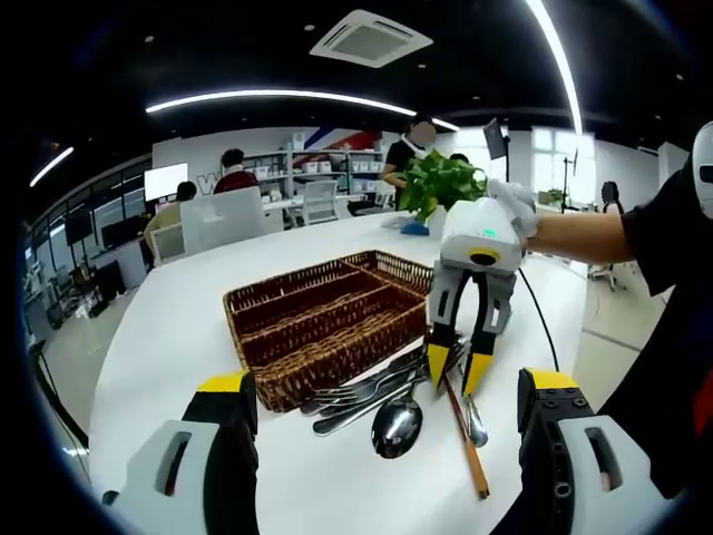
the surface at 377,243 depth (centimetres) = 81.0
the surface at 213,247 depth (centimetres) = 92.4
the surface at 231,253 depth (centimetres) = 79.7
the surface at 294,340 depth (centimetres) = 29.4
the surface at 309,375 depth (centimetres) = 21.7
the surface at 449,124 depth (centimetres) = 410.4
